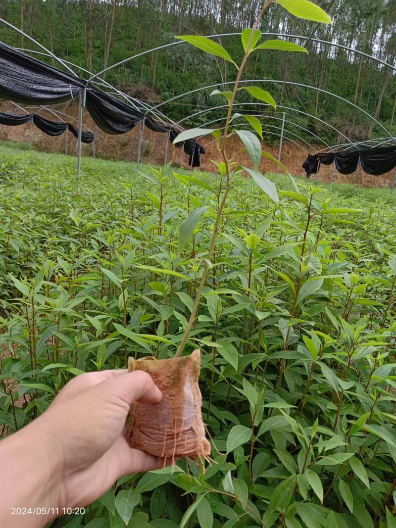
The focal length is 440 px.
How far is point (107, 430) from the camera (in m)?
0.42
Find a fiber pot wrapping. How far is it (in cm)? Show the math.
Position in the image: (172, 411)
Endpoints: (169, 456), (172, 359)
Size in pixels = √((172 - 169)² + (456 - 359)²) = 97 px
Real size ≈ 9.5 cm
Depth = focal length · real size / size in pixels = 440 · 9.5 / 97 = 43.1 cm
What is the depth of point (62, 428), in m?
0.41
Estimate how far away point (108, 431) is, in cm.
41.7
